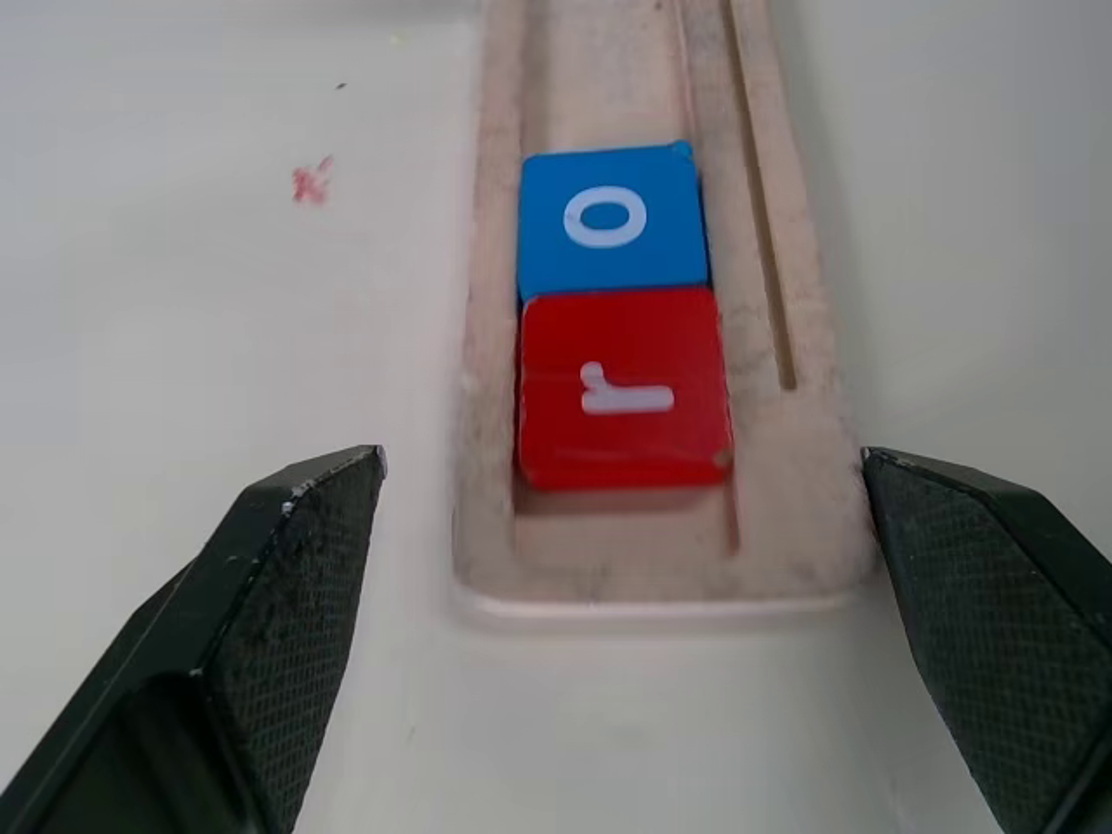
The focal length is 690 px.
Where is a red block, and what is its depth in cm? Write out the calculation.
Pixel: (622, 390)
Endpoints: (520, 395), (723, 384)
Apparent size = √((723 - 520)² + (395 - 384)²) = 203 px
Real size ≈ 3.0 cm
Distance from the camera = focal length × real size / apparent size = 690 × 3.0 / 203 = 10.2 cm
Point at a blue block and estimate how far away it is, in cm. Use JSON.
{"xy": [610, 219], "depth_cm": 11.7}
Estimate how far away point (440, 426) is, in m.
0.117
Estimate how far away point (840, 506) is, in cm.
9.7
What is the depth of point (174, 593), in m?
0.063
